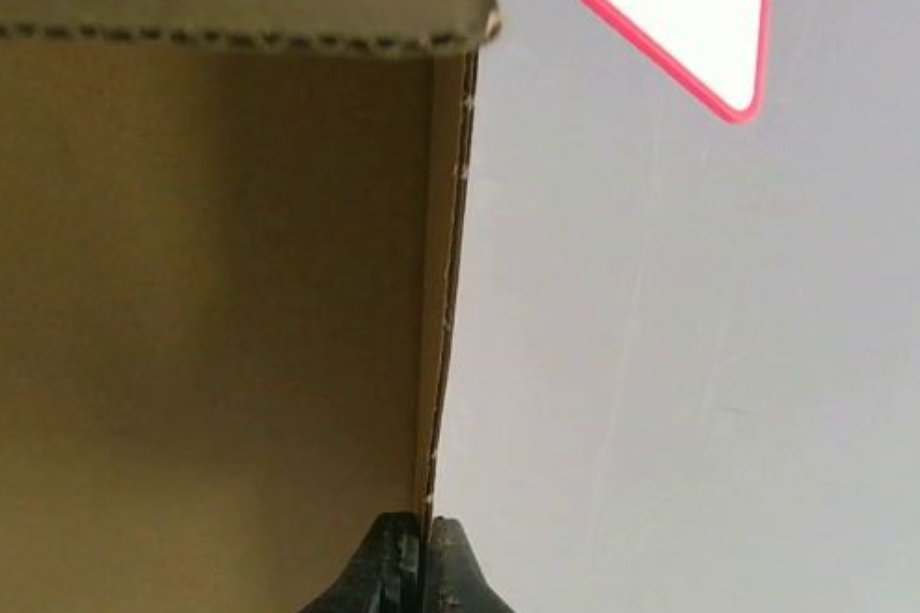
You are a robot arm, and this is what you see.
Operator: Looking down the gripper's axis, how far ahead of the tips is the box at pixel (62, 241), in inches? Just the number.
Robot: 1.6
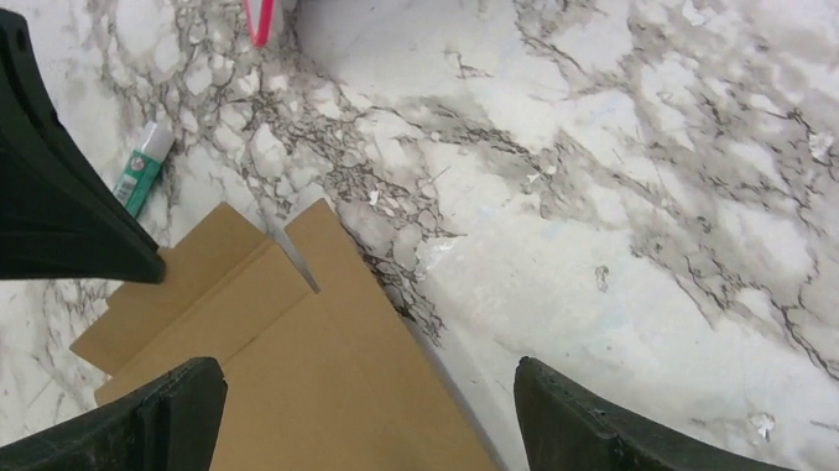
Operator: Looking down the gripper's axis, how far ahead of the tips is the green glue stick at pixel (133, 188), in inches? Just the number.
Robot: 7.9
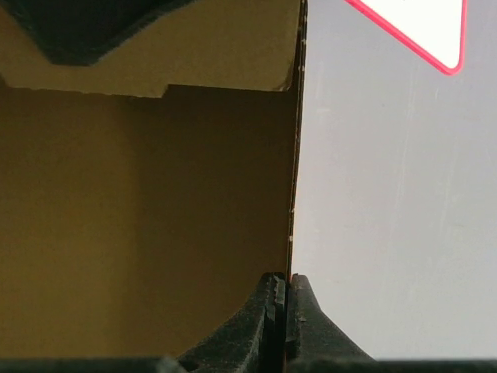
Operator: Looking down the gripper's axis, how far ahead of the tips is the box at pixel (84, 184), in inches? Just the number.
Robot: 1.8
